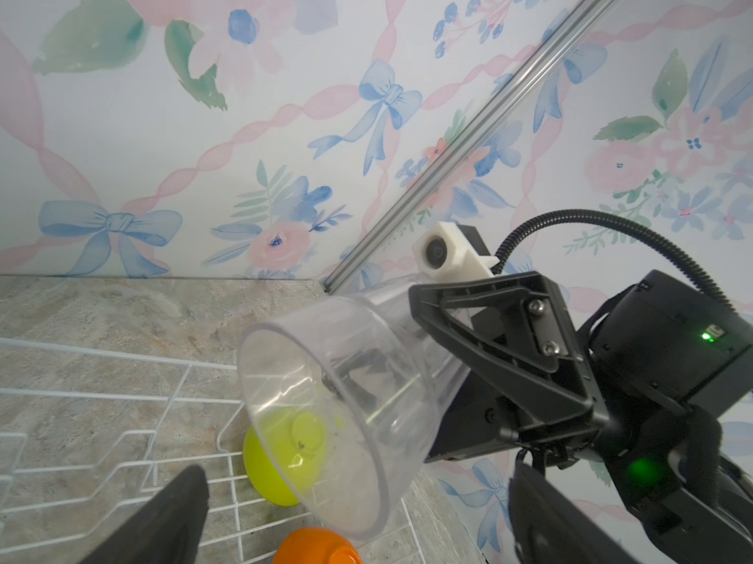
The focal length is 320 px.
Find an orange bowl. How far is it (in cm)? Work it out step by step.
Location: (316, 552)
Edges: (276, 552), (356, 552)
Size in the image = 356 - 276 = 80 px
Actual size: about 8.4 cm
Distance = focal length * actual size / size in the image = 320 * 8.4 / 80 = 33.6 cm
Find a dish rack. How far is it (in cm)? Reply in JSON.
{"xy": [49, 436], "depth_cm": 29.5}
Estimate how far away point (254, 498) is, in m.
0.39
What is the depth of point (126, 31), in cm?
27.0
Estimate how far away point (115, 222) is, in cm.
39.3
